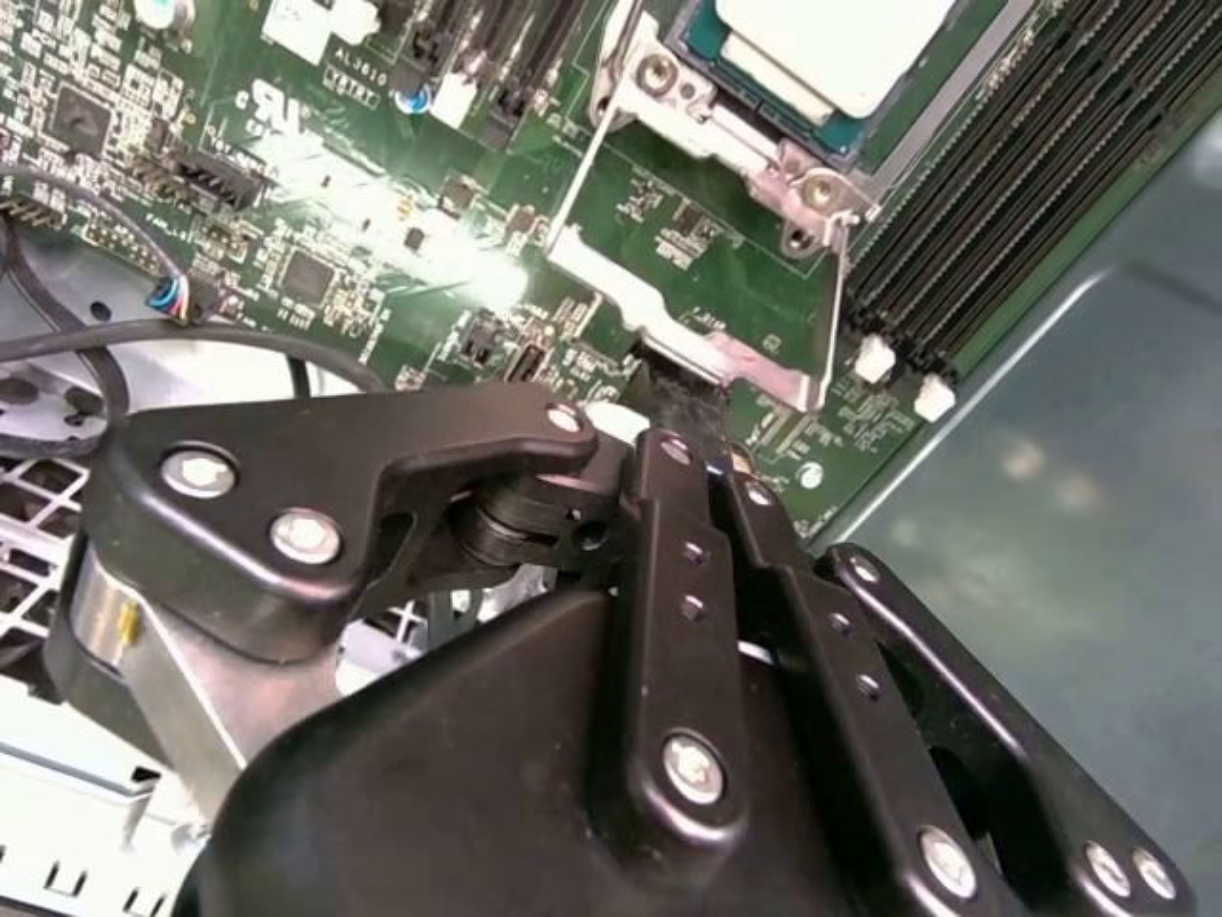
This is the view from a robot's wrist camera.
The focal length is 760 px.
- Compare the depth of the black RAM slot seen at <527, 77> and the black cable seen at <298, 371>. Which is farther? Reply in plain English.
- Between the black RAM slot seen at <527, 77> and the black cable seen at <298, 371>, the one lying at greater depth is the black cable.
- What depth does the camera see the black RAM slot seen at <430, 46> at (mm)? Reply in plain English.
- In camera coordinates, the black RAM slot seen at <430, 46> has a depth of 153 mm.
